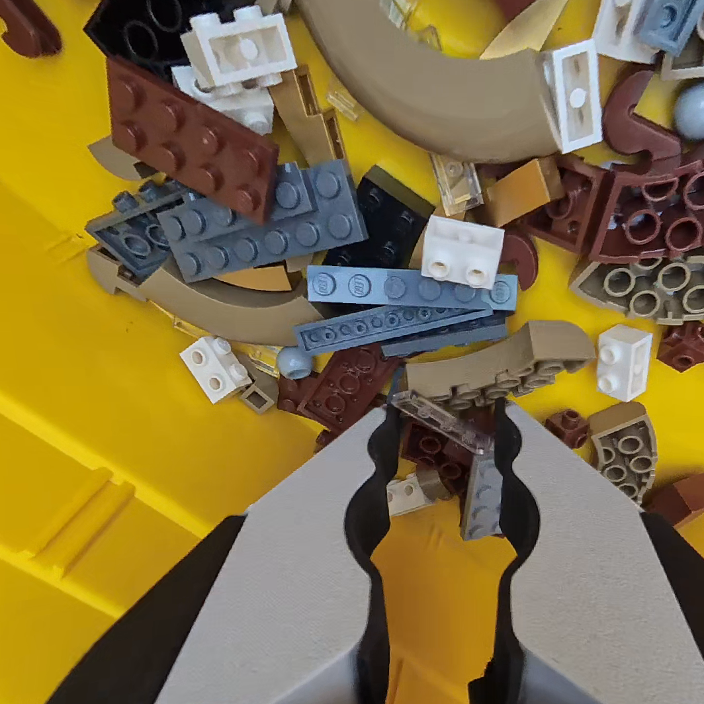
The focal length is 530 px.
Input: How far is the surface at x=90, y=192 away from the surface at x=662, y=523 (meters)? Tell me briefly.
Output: It comes to 0.15 metres.
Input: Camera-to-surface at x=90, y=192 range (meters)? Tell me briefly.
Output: 0.16 metres or so.
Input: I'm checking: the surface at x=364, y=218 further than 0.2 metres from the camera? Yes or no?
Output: No
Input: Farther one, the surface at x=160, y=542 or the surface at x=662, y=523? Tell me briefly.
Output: It's the surface at x=160, y=542.
